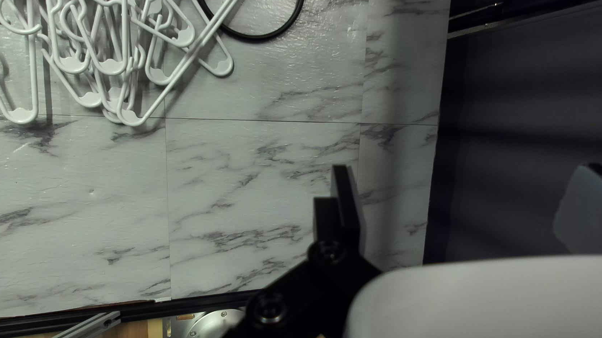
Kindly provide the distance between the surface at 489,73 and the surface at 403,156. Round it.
roughly 24 centimetres

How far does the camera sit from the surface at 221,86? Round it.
Its depth is about 56 centimetres.

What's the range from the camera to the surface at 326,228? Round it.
It's roughly 12 centimetres from the lens.

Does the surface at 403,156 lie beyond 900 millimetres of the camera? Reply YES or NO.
NO

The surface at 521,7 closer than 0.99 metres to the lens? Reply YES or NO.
YES

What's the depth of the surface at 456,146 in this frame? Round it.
Approximately 81 centimetres.

